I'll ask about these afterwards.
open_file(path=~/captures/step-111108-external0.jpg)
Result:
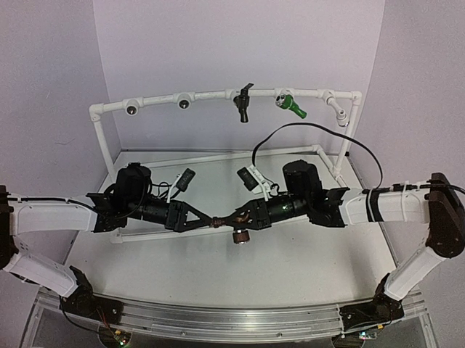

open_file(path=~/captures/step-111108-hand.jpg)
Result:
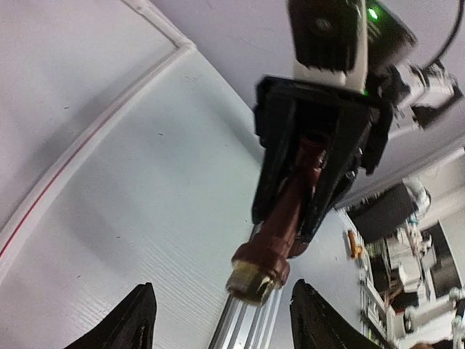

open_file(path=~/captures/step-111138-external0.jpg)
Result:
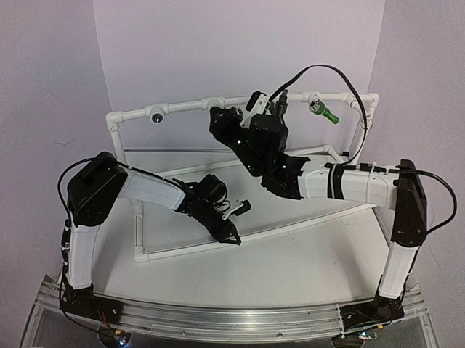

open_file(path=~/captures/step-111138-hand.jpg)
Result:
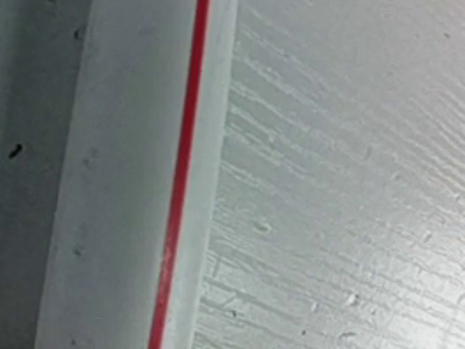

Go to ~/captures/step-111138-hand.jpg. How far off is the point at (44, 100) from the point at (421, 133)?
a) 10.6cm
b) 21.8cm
a
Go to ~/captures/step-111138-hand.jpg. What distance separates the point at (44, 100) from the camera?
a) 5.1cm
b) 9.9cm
b
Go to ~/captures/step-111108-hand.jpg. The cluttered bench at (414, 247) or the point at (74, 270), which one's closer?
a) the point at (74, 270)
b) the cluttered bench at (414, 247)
a
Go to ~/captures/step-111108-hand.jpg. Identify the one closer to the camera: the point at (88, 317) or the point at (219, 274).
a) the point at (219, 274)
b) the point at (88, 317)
b
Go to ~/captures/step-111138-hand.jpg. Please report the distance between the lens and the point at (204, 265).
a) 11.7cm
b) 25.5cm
a
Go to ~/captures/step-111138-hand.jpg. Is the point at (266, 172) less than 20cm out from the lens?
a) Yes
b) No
a
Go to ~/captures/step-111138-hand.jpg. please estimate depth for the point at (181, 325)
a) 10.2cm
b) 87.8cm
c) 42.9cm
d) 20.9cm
a
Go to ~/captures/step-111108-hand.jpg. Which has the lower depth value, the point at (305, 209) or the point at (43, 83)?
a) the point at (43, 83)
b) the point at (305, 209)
b
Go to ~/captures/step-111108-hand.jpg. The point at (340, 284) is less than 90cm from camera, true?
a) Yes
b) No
a
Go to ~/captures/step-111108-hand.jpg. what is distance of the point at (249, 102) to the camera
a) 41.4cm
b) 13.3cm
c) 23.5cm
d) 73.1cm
d
